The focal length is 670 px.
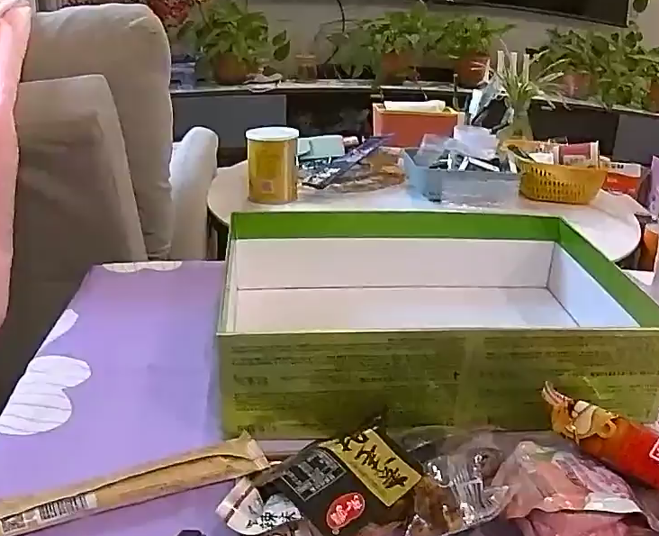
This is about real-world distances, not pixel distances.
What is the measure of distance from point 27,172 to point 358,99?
2.064 meters

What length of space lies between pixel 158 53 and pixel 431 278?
388mm

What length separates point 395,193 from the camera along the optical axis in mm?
1163

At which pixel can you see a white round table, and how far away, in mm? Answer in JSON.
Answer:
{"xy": [600, 220], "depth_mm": 1111}

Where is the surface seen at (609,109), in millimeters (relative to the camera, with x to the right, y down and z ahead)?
(1149, -694, 2591)

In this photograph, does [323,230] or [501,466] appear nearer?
[501,466]

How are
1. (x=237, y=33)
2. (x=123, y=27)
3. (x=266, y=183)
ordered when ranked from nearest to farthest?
1. (x=123, y=27)
2. (x=266, y=183)
3. (x=237, y=33)

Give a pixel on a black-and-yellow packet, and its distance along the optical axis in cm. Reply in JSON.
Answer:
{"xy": [347, 486], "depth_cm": 29.2}

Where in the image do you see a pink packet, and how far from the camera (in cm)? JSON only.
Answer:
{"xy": [568, 499], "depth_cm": 27.0}

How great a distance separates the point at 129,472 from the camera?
1.073 ft

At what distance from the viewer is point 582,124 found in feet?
8.611

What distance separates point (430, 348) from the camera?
1.173 ft

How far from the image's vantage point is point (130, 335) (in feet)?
1.583

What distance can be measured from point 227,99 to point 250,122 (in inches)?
4.89

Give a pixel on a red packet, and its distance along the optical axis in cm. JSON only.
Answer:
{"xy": [645, 449], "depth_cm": 28.6}

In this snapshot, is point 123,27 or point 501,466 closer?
point 501,466

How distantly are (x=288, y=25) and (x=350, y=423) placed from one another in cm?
246.4

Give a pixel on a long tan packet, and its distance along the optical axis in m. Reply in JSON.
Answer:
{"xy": [104, 495], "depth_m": 0.311}

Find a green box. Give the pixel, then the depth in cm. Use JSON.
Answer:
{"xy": [446, 373], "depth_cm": 36.5}

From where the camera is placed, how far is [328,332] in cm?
34.9

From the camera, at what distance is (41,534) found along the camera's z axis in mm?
293

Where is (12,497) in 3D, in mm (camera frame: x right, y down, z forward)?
(-166, 114, 308)

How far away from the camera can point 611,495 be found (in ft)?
0.905
